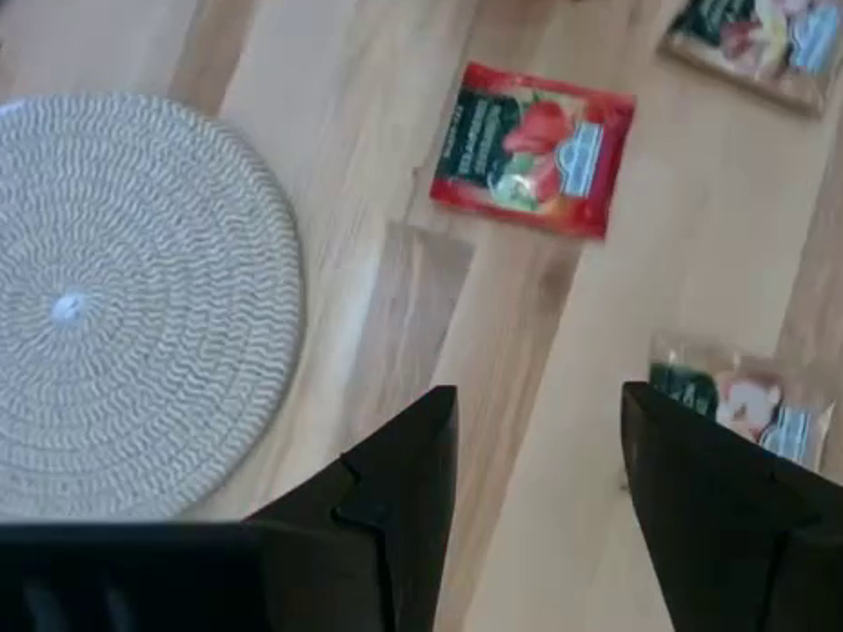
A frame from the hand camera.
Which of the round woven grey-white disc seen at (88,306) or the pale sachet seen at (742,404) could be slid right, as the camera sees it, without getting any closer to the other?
The pale sachet.
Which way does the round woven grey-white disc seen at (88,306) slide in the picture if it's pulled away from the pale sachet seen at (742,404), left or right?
Left.
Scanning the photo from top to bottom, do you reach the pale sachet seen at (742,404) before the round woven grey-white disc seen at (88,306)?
No.
